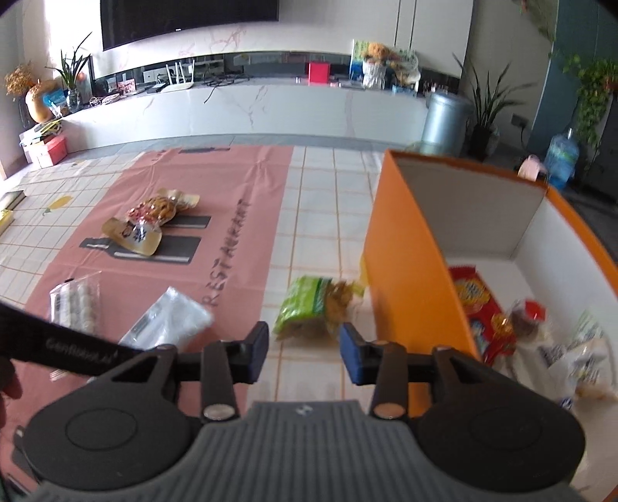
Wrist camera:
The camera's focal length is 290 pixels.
Camera distance of the spot at pixel [323, 440]?
4.8cm
Could you estimate how far the spot at pixel [307, 221] is from the camera?
34.2cm
Is the spot at pixel [447, 45] located more distant from the camera compared to the spot at pixel [142, 233]?
yes
Estimate how far from the lens the spot at pixel [238, 16] is.
118.1cm
So which is further, the spot at pixel [217, 294] or the spot at pixel [167, 107]?
the spot at pixel [167, 107]
So how far is the spot at pixel [323, 440] from the spot at pixel [307, 221]?
30.6cm
